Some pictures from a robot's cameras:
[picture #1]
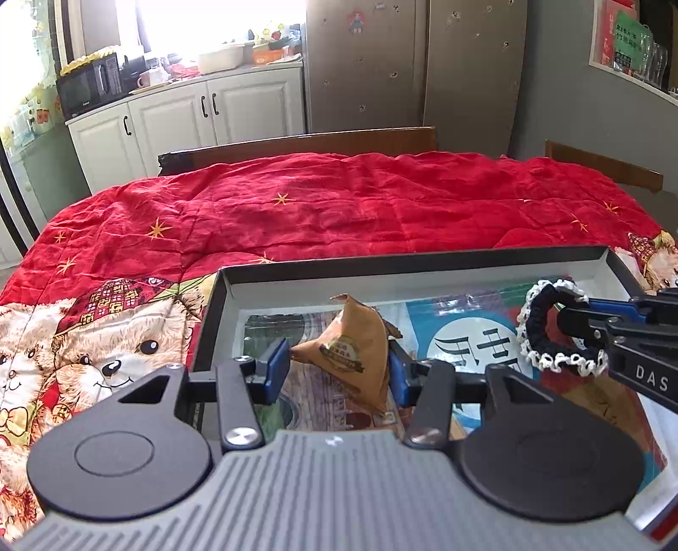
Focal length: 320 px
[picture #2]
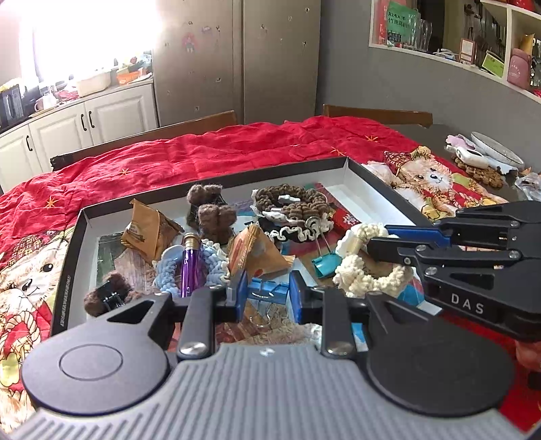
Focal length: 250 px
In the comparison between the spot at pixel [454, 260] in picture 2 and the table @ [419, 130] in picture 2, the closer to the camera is the spot at pixel [454, 260] in picture 2.
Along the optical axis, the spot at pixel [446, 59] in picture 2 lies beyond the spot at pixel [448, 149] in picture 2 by 19 centimetres.
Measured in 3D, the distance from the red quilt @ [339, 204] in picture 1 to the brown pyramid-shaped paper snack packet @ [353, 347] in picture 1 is 20 centimetres.
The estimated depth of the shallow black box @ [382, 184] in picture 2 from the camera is 26 centimetres.
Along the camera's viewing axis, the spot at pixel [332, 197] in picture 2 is 29 centimetres out.
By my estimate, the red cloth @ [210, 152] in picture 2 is 39 centimetres from the camera.
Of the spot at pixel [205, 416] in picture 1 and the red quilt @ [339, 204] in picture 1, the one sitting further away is the red quilt @ [339, 204] in picture 1.
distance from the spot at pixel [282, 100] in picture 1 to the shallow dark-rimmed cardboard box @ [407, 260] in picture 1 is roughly 144 centimetres
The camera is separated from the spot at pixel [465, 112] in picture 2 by 68 centimetres.
